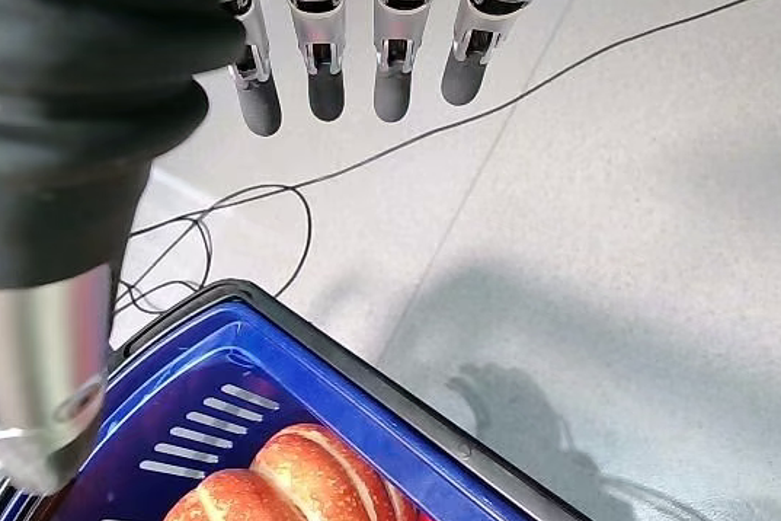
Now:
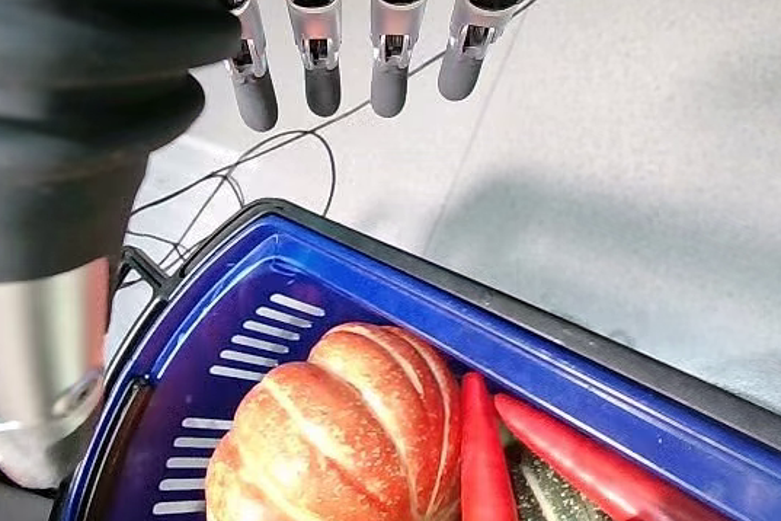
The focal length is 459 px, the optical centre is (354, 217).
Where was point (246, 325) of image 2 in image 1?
[189, 416]
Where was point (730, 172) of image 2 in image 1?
[706, 296]
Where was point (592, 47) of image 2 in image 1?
[577, 150]
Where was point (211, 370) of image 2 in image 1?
[141, 465]
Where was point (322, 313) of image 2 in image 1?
[277, 407]
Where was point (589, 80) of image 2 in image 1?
[572, 182]
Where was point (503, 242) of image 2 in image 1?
[475, 334]
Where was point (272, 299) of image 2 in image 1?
[223, 389]
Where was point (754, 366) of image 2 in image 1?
[720, 506]
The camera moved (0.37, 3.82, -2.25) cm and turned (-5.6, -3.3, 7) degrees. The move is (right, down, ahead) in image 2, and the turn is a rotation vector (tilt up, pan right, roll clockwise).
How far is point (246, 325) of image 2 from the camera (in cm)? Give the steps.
Match in image 1: (189, 416)
Lens distortion: small
With the camera's turn undone = (189, 416) rotated by (5.6, 3.3, -7) degrees = (245, 378)
Parallax in y = 378 - 325 = 53 px
Pixels from centre = 378 - 217 = 161 px
Depth = (focal length * move down - pixels from centre * move ahead) / parallax = (459 * 3.82 - 161 * (-2.25)) / 53 = (1753.38 - (-362.25)) / 53 = 2115.63 / 53 = 39.9 cm
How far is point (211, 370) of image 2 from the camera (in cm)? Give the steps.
Match in image 1: (141, 465)
Lens distortion: small
With the camera's turn undone = (141, 465) rotated by (5.6, 3.3, -7) degrees = (208, 426)
Parallax in y = 426 - 370 = 56 px
Pixels from centre = 426 - 217 = 209 px
Depth = (focal length * move down - pixels from centre * move ahead) / parallax = (459 * 3.82 - 209 * (-2.25)) / 56 = (1753.38 - (-470.25)) / 56 = 2223.63 / 56 = 39.7 cm
